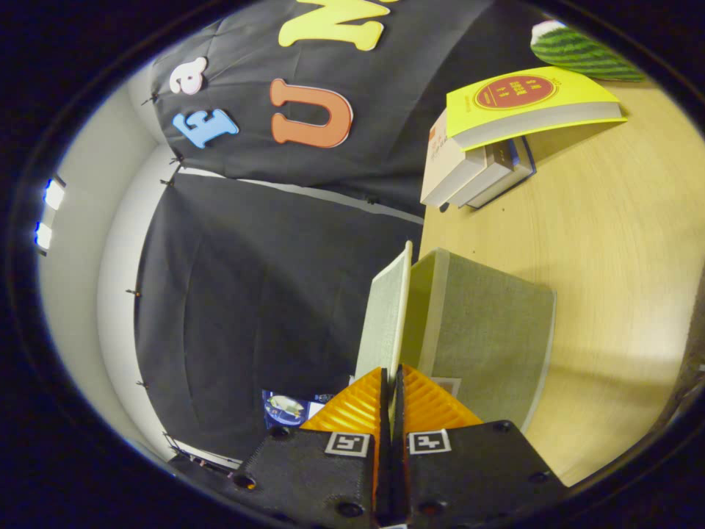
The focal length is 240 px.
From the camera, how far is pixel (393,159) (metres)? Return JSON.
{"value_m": 0.74}
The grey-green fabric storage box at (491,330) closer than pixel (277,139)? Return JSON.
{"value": true}
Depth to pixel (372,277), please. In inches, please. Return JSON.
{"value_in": 40}
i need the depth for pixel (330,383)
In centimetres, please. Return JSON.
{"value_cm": 99}
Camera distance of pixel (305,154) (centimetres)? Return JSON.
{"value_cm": 84}
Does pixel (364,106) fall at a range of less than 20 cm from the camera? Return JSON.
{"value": false}
